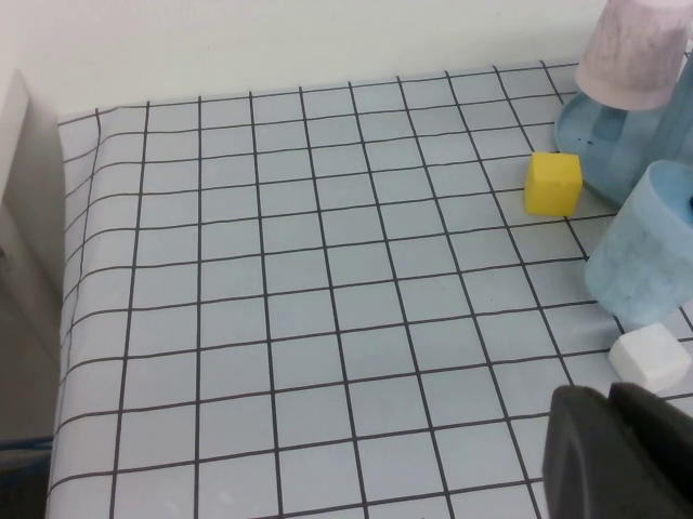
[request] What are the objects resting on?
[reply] A white cloth with black grid lines
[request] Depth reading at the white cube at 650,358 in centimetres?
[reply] 44.2 centimetres.
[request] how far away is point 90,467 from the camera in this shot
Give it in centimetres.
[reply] 42.1 centimetres.
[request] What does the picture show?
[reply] It shows a mostly bare grid-patterned surface with small blocks and pastel cups grouped along the right side.
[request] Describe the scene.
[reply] A white cloth with a black grid pattern covers a flat surface, and most of it is empty. On the right side are a yellow block, a white block, a light blue cup and a pale pink cup near a blue dish. A dark gripper part shows at the lower right corner.
